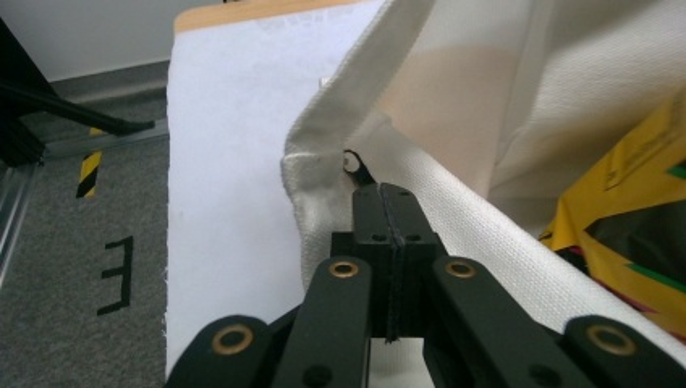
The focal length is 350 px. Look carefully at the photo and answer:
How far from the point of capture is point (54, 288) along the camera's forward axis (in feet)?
2.751

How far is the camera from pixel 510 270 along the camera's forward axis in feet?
0.309

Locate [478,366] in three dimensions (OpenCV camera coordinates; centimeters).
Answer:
(2.1, 2.6, 5.4)

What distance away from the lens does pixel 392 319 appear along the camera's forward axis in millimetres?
83

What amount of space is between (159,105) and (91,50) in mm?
277

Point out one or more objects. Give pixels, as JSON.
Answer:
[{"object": "strap", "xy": [356, 122]}]

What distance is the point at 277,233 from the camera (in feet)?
0.564

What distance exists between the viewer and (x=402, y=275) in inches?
3.12

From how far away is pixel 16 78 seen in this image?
98.2 cm

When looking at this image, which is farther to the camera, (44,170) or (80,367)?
(44,170)

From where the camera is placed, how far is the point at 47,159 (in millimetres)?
1108

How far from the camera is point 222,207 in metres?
0.183

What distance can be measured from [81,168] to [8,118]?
214 millimetres

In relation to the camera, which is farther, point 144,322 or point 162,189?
point 162,189

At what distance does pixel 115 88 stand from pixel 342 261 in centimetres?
154.2

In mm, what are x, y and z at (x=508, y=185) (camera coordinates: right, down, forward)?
(84, -5, 177)

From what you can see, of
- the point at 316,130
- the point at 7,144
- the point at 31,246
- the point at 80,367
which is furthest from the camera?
the point at 7,144

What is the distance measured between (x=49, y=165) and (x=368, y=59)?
4.463 feet
